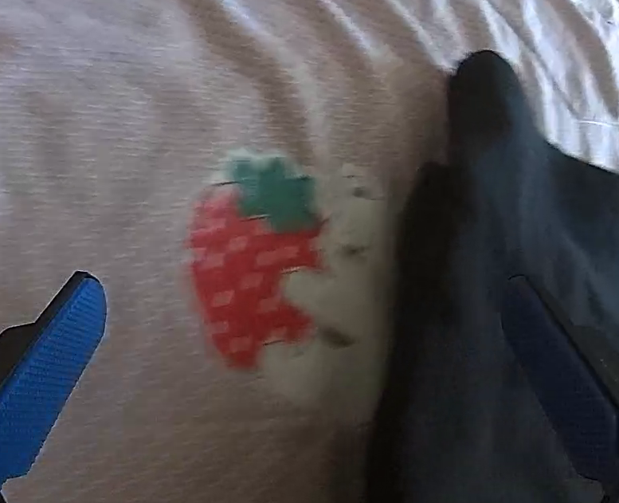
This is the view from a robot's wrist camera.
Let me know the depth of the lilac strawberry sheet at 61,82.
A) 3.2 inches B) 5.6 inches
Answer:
B
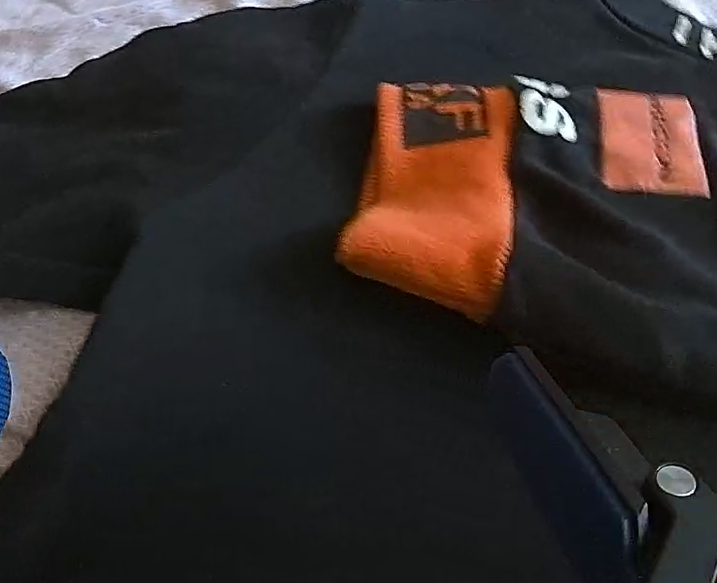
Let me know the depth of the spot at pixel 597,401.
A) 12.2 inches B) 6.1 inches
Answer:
B
